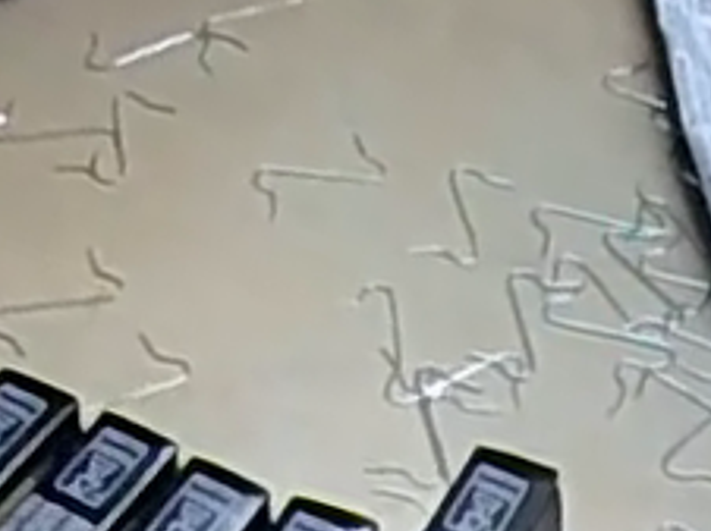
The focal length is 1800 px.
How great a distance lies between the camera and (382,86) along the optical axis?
0.505 metres

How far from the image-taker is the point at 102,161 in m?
0.481

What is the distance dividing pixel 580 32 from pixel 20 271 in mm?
180

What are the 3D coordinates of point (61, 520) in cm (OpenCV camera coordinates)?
(-5.4, 4.7, 33.9)

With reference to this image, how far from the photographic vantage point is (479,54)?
0.518 m

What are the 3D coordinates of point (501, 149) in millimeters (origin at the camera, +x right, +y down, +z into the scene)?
(40, -32, 491)

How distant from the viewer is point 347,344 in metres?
0.440

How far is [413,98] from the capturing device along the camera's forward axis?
1.650 feet

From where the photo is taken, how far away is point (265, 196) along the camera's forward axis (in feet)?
1.557

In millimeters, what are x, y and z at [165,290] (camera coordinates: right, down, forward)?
(-48, 6, 454)

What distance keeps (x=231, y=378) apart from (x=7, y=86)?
122 mm

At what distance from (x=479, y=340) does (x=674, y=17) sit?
12.7 cm

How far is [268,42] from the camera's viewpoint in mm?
518

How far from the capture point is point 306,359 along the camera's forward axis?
0.437 metres

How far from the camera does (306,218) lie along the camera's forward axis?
1.541 feet

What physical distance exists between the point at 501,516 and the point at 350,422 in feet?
0.286

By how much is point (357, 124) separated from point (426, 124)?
1.9 centimetres
